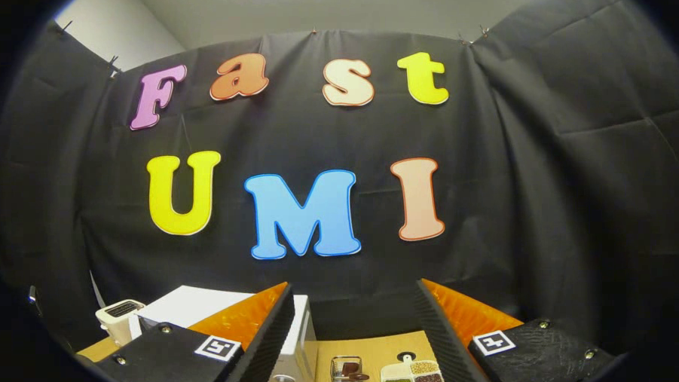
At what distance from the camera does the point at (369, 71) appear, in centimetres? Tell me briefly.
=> It's about 78.2 cm away.
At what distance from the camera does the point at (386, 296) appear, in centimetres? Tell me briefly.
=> It's about 68.8 cm away.
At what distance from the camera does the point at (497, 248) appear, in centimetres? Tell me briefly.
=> It's about 68.2 cm away.
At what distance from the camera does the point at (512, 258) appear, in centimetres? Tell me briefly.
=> It's about 65.8 cm away.
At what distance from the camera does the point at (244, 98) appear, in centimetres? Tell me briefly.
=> It's about 71.7 cm away.
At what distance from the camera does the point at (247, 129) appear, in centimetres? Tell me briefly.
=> It's about 71.2 cm away.
